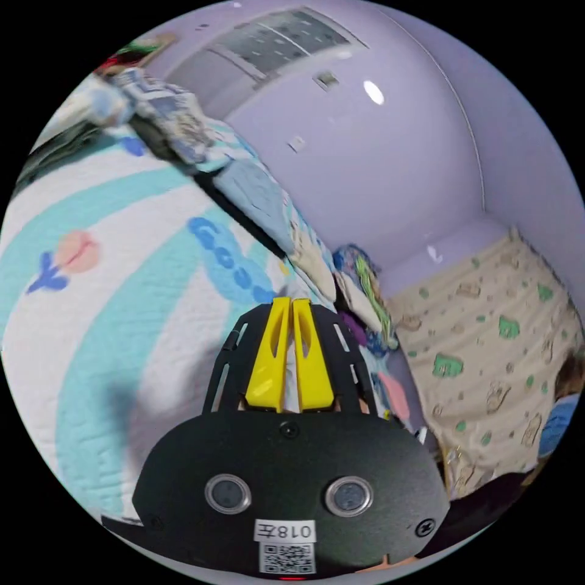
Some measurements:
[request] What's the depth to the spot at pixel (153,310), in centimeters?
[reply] The estimated depth of the spot at pixel (153,310) from the camera is 15.2 cm.
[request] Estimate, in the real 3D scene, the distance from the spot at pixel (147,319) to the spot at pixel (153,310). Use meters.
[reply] The straight-line distance between the spot at pixel (147,319) and the spot at pixel (153,310) is 0.013 m.
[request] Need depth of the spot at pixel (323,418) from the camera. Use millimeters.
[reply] From the lens, the spot at pixel (323,418) is about 50 mm away.
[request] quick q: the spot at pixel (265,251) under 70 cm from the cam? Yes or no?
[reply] Yes.
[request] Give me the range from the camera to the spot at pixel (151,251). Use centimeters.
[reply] Along the camera's viewing axis, the spot at pixel (151,251) is 17.4 cm out.
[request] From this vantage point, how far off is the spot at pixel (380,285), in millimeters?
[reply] The distance between the lens and the spot at pixel (380,285) is 1864 mm.
